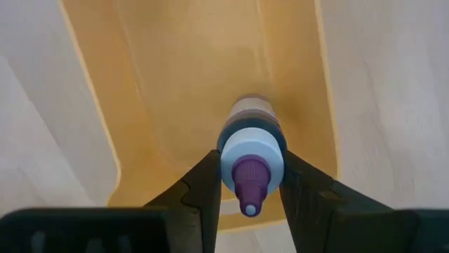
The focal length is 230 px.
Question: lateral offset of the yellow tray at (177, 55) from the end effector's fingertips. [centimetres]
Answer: 4.9 centimetres to the left.

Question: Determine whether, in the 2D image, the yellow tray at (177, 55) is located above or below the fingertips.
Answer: Above.

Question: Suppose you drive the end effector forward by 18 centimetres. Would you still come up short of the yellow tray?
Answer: No.

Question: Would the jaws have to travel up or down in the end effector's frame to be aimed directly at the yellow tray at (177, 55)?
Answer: Up.

